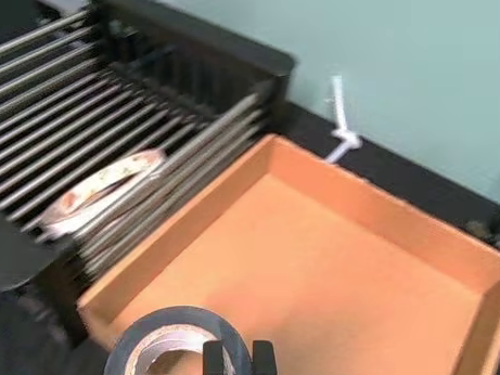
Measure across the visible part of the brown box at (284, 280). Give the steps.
Real span ≈ 20.5 cm
Endpoints: (159, 228), (495, 369)
Apparent span = sqrt((495 - 159)^2 + (369 - 228)^2) = 364 px
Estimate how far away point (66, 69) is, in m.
0.412
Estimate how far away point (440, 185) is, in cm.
37.2
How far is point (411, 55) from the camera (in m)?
0.347
